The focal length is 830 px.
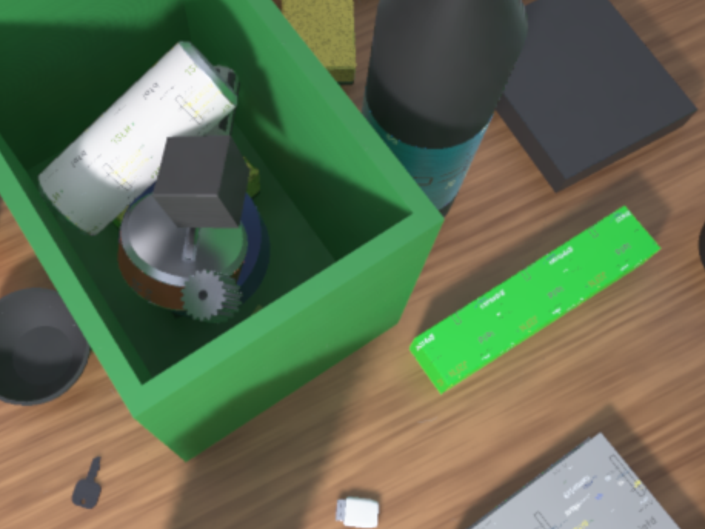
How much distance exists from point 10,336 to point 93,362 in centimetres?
7.0

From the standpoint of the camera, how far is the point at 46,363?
0.642 m

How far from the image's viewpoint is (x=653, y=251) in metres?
0.671

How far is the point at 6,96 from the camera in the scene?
0.602 m

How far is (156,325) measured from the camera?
65.9 cm

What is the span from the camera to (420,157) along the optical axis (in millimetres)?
568

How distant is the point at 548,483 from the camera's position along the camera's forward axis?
61.8cm

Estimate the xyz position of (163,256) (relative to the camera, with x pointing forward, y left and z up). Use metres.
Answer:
(0.526, 0.121, 0.005)

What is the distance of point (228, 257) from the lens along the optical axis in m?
0.541

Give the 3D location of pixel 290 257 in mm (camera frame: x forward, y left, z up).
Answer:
(686, 52, 6)

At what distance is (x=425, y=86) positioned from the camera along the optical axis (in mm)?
488

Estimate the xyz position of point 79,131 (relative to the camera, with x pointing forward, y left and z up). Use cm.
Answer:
(69.8, 23.5, 11.5)

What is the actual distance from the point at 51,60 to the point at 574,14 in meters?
0.444

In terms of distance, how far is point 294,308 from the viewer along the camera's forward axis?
0.447 meters
